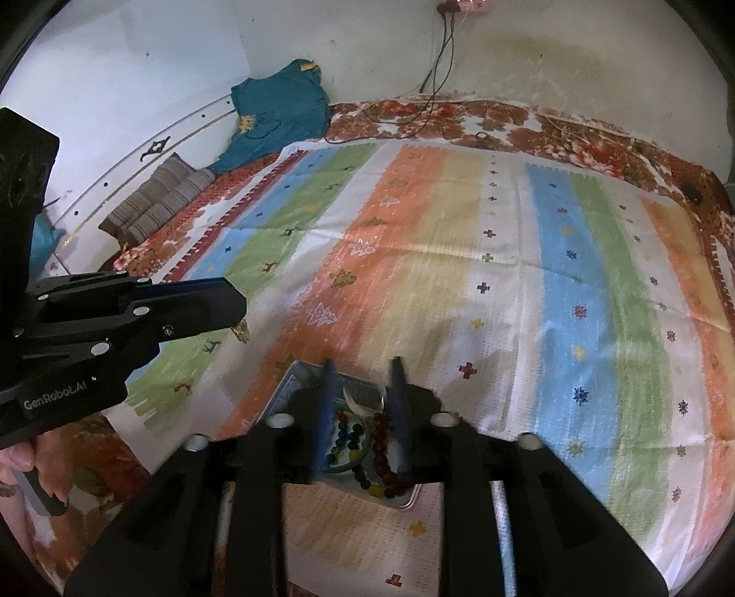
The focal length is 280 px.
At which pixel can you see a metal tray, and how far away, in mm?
(294, 374), 250 mm

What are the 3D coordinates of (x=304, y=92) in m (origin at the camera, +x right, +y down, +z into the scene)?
(-0.248, -0.826, 0.875)

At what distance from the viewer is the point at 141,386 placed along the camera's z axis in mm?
308

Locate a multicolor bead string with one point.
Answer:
[347,436]

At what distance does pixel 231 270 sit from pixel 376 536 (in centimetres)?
44.9

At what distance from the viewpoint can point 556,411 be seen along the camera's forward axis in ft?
0.746

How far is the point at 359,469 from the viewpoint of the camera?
23.2 centimetres

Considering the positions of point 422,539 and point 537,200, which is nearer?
point 422,539

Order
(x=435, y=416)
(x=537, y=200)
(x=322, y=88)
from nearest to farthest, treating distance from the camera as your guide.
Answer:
(x=435, y=416), (x=537, y=200), (x=322, y=88)

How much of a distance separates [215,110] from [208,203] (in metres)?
0.593

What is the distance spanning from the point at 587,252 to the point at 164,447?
0.675 meters

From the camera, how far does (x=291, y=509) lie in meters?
0.202

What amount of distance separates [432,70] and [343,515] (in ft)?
3.784

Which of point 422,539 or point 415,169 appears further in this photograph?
point 415,169

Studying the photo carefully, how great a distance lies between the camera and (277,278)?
416 mm

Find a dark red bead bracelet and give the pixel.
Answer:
(381, 448)

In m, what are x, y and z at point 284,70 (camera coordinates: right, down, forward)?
(-0.353, -0.985, 0.867)

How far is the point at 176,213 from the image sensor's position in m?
0.673

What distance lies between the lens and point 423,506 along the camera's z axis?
19.6cm

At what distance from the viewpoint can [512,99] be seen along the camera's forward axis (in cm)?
68.1
